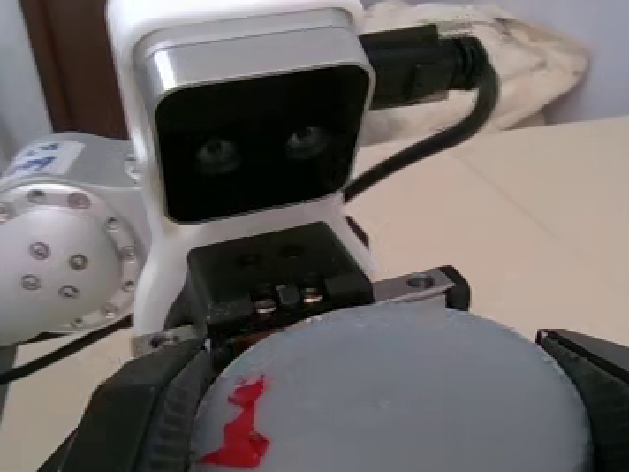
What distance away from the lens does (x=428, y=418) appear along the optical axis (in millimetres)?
81

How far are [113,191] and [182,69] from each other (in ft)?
0.369

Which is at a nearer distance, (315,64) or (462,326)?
(462,326)

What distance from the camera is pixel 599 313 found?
16.80 inches

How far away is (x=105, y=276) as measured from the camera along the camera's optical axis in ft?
0.758

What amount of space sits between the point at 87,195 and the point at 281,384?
15.5 cm

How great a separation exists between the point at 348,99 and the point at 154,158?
0.126ft

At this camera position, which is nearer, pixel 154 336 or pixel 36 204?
pixel 154 336

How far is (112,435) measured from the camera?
7.1 centimetres

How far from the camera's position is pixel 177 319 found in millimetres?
163

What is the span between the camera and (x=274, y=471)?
0.077 metres

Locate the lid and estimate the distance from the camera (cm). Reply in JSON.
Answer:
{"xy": [386, 442], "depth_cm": 7.8}

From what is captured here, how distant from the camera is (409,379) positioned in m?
0.087

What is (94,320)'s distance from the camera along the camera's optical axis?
0.787 ft

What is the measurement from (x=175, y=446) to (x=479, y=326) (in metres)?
0.044

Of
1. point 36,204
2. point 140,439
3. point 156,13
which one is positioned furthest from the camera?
point 36,204

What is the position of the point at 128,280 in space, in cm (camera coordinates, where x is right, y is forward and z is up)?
(-6.3, 23.5, -1.5)

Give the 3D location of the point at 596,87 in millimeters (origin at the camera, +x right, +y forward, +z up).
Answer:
(409, 1026, 215)
